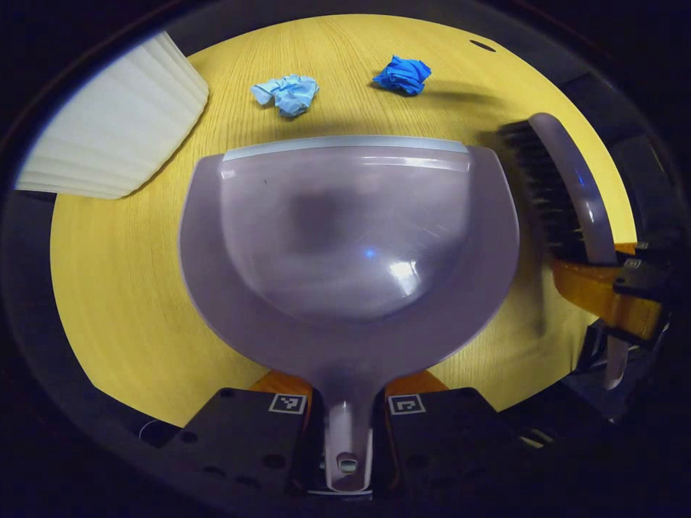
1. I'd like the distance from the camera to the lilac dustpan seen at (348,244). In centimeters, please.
14.6
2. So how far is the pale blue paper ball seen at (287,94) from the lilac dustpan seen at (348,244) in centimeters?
14.2
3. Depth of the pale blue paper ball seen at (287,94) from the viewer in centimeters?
12.8
